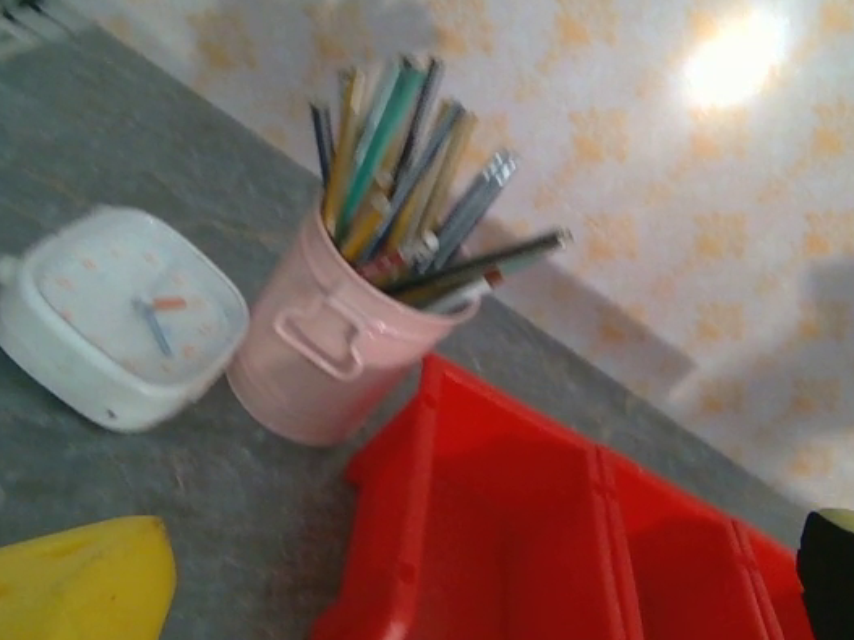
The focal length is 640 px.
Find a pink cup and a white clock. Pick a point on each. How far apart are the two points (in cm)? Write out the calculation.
Pink cup: at (311, 357), depth ≈ 29.8 cm
White clock: at (117, 315), depth ≈ 28.5 cm
Offset in the image plane ≈ 8.7 cm
Depth offset = 29.8 − 28.5 = 1.3 cm
Total distance = √(offset in the image plane² + depth offset²) = √(8.7² + 1.3²) = 8.8 cm
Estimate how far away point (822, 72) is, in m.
0.474
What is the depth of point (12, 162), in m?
0.348
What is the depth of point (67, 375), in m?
0.267
